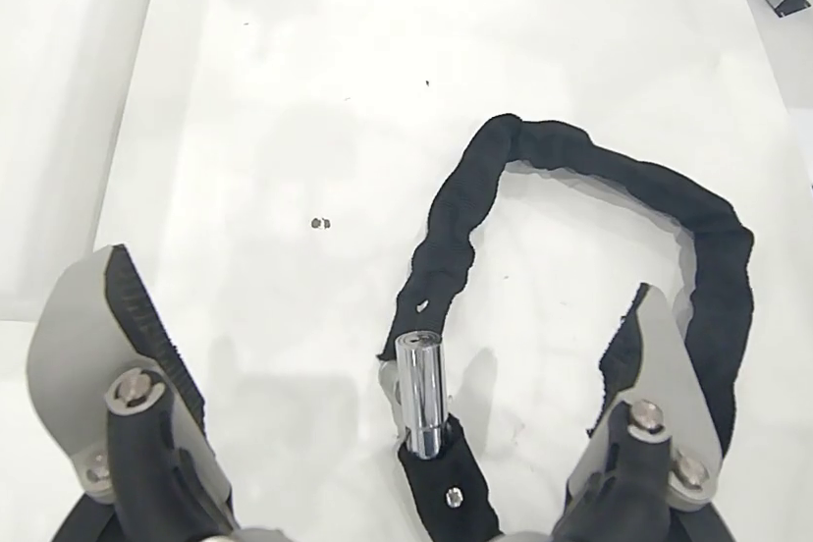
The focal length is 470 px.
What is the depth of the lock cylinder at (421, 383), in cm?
18.7
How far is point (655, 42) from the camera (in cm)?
29.4
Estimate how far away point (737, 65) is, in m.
0.295
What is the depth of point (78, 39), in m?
0.214
